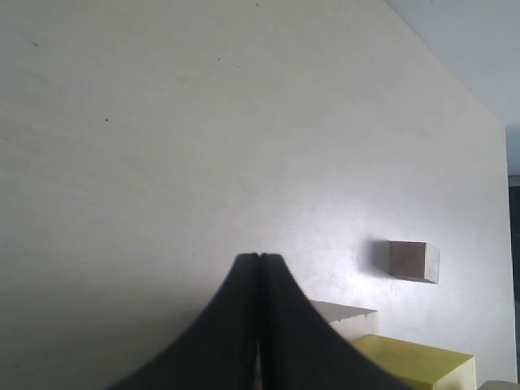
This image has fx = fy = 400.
Camera stays still; the yellow cube @ x=425, y=367 moves. Right or left to be horizontally centred?
A) left
B) right
-> A
With the yellow cube @ x=425, y=367 as the destination, does the small cube @ x=414, y=260 travel closer to the camera or farther from the camera?
A) farther
B) closer
-> B
Is the measured width of the small cube @ x=414, y=260 below 10 cm?
A) No
B) Yes
-> B
Which horizontal direction should the small cube @ x=414, y=260 be moved so that it is in the centre of the image, not off to one side?
A) right
B) left
-> B
